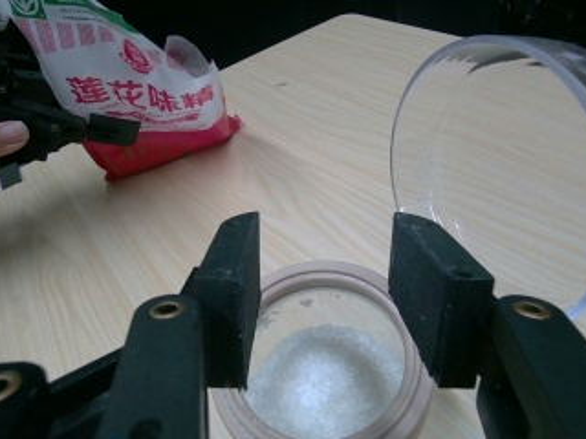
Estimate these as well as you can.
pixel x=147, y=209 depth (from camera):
36.0 cm
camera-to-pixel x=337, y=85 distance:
46.7 cm
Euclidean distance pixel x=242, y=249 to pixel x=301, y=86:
42.9 cm
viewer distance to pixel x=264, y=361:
15.8 cm
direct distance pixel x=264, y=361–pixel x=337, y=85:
38.2 cm
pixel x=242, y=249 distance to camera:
8.4 cm
